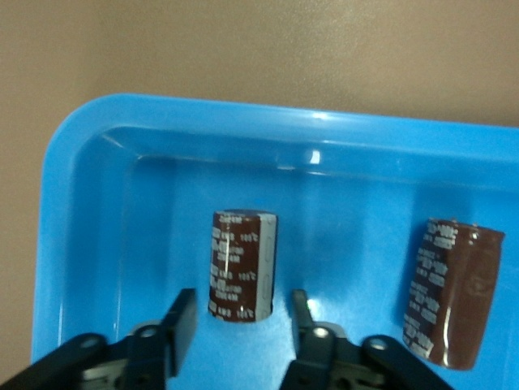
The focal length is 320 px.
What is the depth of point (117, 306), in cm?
16.1
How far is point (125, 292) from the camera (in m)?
0.161
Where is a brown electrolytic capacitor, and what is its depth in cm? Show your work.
Pixel: (452, 284)
Edge pixels: (435, 363), (466, 224)
Size in the image = √((466 - 435)² + (363 - 224)²) = 142 px
Real size ≈ 6.1 cm
Distance = focal length · real size / size in the image = 320 · 6.1 / 142 = 13.7 cm
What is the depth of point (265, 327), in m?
0.161
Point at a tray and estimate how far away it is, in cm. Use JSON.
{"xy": [139, 168], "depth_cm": 15.6}
